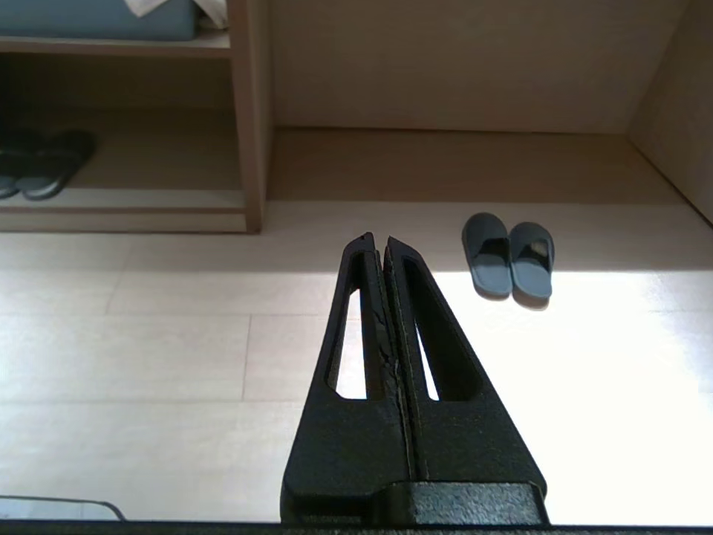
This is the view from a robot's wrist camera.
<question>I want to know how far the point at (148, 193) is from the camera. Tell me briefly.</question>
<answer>Close to 110.4 centimetres.</answer>
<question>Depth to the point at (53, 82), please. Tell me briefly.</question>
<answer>I'd say 133.5 centimetres.</answer>
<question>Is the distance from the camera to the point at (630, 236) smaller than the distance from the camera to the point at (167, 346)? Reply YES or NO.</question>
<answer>NO</answer>
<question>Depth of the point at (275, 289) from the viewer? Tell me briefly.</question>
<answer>Close to 101.6 centimetres.</answer>
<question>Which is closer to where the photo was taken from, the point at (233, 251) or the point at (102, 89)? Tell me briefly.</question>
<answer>Should be the point at (233, 251).</answer>
